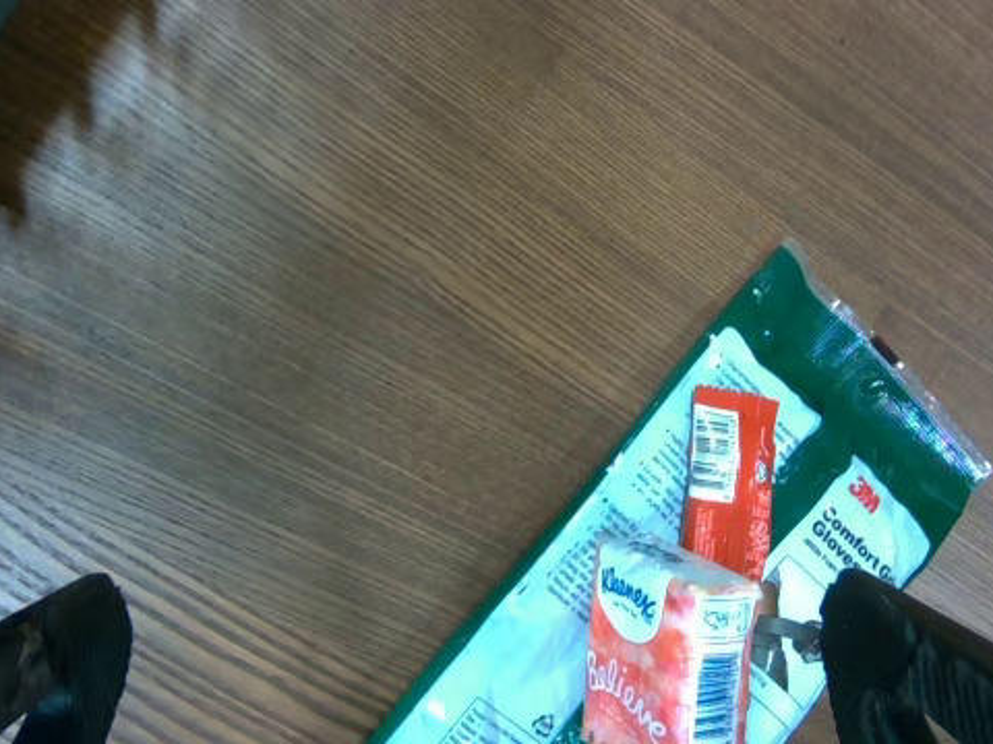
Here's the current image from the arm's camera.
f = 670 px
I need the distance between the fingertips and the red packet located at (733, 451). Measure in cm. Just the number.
16.4
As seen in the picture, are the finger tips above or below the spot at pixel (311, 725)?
above
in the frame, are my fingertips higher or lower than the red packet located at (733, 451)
lower
